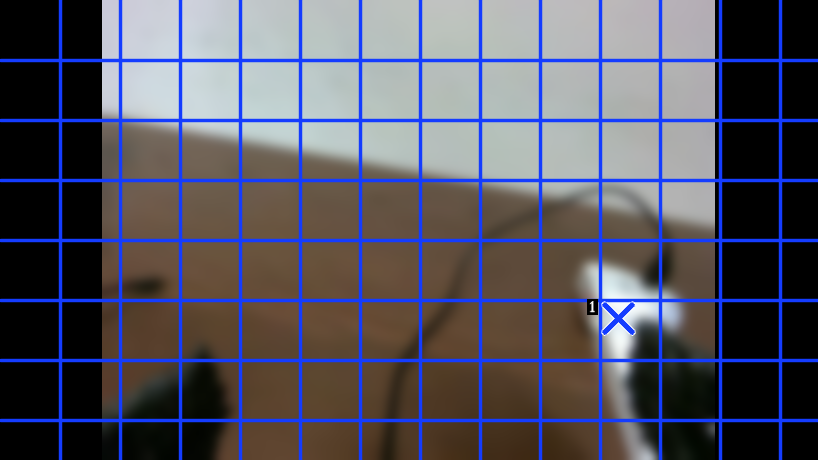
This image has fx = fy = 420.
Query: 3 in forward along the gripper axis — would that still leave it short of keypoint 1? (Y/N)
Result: Y.
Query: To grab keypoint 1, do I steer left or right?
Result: Going by the photo, right.
